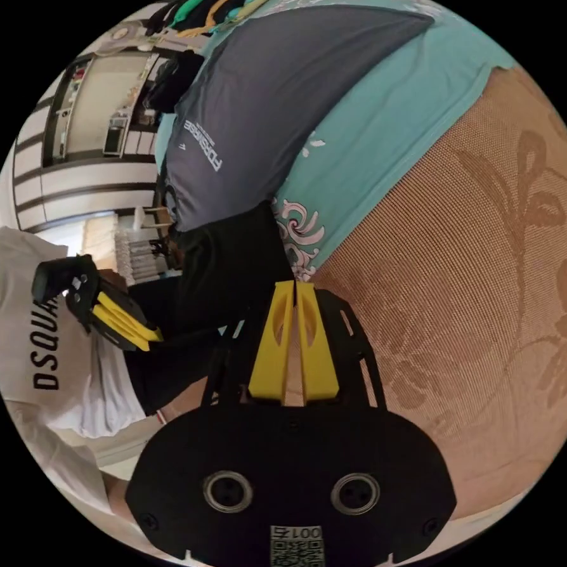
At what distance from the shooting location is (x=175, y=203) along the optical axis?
0.491 meters

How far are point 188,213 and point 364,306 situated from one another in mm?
483

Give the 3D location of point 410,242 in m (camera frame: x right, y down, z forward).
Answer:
(0.143, -0.047, 0.168)

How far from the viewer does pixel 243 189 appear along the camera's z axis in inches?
11.94

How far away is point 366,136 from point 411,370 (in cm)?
31.2

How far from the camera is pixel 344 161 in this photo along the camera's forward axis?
0.618 ft

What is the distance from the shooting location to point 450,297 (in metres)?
0.147

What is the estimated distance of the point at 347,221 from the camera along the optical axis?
0.210m

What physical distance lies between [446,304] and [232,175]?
411mm

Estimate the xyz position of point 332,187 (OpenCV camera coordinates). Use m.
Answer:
(0.063, -0.126, 0.209)

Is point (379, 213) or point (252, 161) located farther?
point (252, 161)

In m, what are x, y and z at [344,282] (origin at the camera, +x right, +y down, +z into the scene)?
(0.081, -0.001, 0.232)

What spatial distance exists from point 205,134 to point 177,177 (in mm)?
188

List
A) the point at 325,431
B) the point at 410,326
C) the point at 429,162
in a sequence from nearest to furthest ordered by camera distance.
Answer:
the point at 325,431 → the point at 429,162 → the point at 410,326

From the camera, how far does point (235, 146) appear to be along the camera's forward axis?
0.978 feet

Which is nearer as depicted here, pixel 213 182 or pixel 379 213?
pixel 379 213

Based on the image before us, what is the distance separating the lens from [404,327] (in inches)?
7.44

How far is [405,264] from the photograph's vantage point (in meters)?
0.175

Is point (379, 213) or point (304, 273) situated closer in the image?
point (379, 213)

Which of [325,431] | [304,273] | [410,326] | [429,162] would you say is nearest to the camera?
[325,431]

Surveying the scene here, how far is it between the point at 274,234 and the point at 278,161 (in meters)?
0.121

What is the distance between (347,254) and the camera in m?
0.223

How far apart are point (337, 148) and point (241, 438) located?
280 mm
